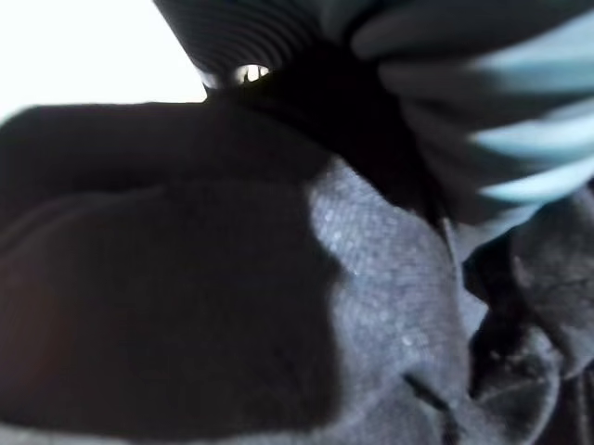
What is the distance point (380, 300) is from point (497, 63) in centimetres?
5.6

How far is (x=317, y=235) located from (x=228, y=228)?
1.9 centimetres

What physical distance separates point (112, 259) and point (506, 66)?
9.1cm

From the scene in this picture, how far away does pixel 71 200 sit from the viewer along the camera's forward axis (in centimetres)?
6.3

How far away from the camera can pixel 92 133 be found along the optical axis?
70 mm

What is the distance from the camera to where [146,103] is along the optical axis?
73 millimetres

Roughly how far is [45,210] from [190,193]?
0.030 m

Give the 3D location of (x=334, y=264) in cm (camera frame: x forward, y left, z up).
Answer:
(6.1, -0.7, -0.5)

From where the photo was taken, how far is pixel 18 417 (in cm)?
4.1

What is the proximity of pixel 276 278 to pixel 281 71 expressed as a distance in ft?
0.208

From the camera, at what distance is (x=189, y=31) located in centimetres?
8.1

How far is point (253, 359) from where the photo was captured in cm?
5.2

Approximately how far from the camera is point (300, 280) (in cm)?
5.9

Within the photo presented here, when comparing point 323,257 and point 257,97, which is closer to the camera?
point 323,257

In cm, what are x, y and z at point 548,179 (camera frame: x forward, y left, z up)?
(6.5, -5.4, 1.3)

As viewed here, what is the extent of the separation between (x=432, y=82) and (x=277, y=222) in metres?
0.040

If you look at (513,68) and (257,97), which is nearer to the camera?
(513,68)

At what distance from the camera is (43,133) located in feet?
0.225

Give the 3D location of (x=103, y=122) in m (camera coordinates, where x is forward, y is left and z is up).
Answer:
(0.070, 0.048, 0.028)

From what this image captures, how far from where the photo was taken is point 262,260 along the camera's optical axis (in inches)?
2.36
